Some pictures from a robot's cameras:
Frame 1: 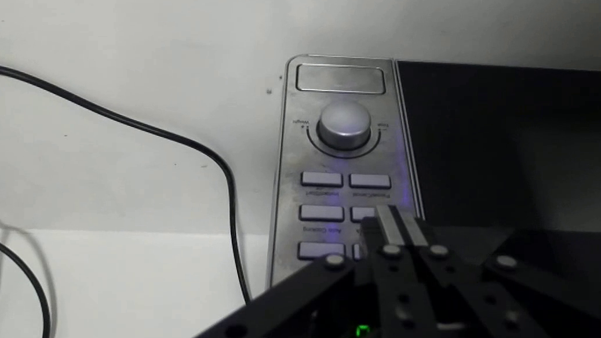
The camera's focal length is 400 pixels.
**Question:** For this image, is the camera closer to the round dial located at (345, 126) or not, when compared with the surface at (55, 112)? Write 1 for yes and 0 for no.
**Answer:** 1

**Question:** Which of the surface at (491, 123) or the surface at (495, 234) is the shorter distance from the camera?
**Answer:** The surface at (495, 234).

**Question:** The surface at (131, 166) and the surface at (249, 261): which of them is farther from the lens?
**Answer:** The surface at (249, 261).

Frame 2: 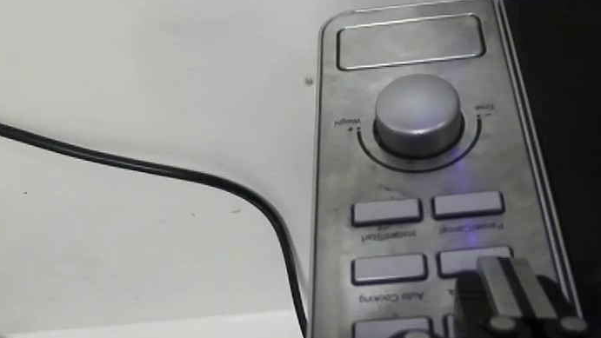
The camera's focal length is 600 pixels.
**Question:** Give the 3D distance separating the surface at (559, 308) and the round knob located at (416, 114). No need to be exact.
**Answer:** 9 centimeters.

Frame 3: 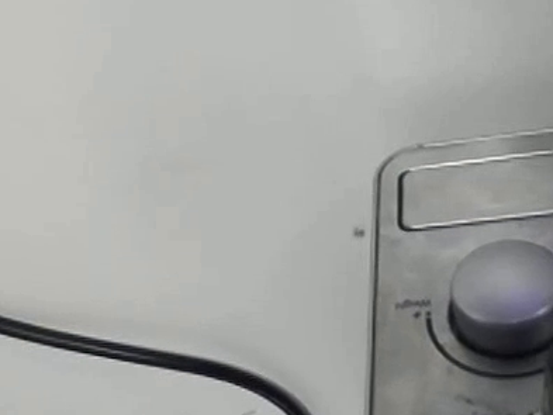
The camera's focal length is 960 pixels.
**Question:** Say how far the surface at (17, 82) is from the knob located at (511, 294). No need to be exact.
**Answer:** 18 centimeters.

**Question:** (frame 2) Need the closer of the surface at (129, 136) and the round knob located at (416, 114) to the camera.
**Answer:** The round knob located at (416, 114).

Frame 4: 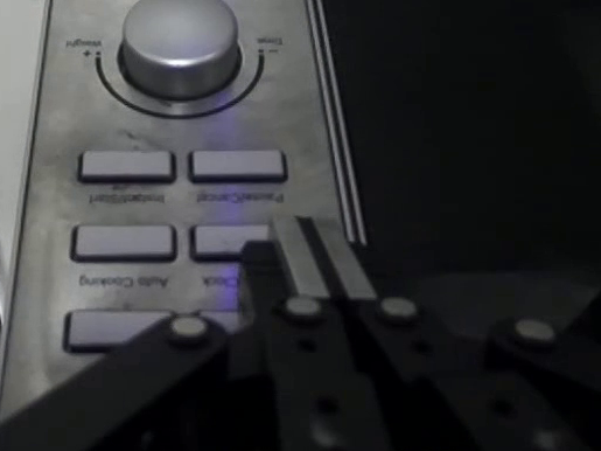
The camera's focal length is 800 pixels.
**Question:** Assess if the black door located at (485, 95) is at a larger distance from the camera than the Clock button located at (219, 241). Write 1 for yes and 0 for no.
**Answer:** 1

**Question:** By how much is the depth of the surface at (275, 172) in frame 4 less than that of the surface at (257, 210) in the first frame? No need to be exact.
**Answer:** 29 centimeters.

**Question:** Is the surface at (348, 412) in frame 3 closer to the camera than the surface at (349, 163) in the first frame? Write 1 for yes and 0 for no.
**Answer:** 0

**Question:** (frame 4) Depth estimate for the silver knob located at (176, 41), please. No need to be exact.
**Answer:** 20 centimeters.

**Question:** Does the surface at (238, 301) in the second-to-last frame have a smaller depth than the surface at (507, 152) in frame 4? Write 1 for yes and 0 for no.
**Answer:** 0

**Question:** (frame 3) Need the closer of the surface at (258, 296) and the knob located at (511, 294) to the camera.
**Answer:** The knob located at (511, 294).

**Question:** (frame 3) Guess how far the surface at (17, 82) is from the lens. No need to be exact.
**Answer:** 33 centimeters.

